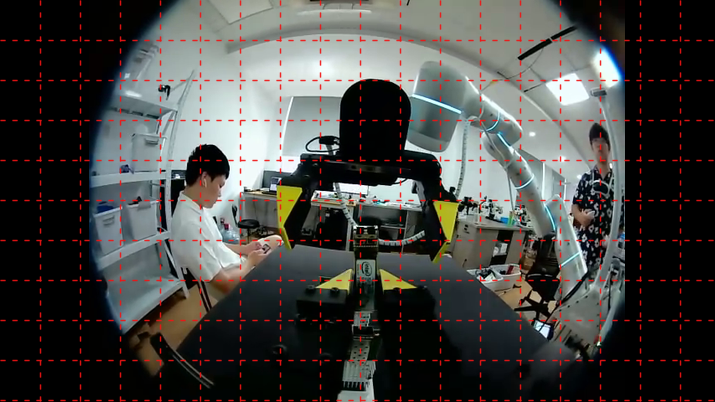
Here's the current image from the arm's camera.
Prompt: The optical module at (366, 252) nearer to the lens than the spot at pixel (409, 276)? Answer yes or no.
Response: yes

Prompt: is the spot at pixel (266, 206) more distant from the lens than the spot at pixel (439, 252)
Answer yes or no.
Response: yes

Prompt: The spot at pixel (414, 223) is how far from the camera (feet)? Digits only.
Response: 9

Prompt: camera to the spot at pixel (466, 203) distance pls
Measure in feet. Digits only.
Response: 6

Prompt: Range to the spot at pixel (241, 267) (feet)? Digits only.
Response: 2

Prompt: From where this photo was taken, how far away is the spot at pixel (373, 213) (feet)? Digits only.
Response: 9

